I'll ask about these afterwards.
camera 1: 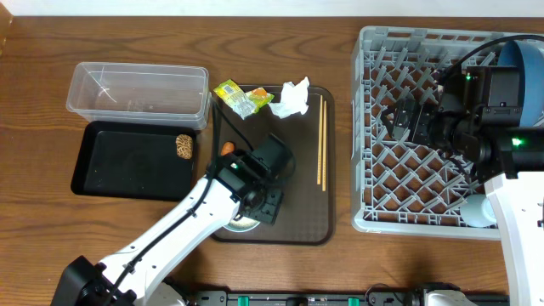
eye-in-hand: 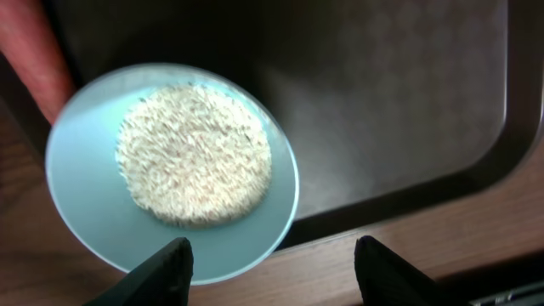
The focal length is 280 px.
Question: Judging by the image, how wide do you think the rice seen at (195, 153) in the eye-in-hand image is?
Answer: 9.1 centimetres

